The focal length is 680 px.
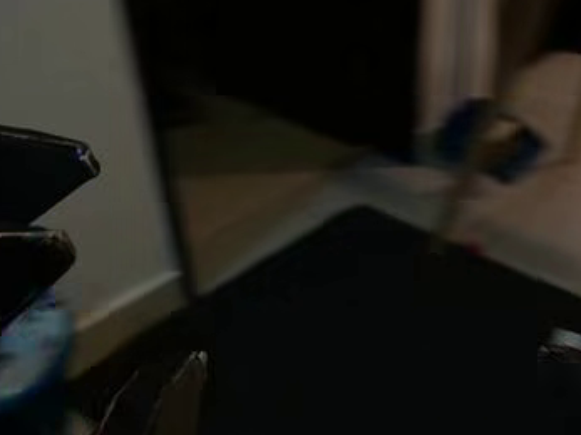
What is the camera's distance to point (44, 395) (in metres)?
0.954

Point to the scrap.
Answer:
(566, 342)

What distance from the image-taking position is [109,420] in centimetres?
8.2

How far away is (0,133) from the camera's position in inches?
7.32

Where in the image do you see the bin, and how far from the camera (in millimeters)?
(22, 358), 957 millimeters

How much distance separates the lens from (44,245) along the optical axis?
0.424ft
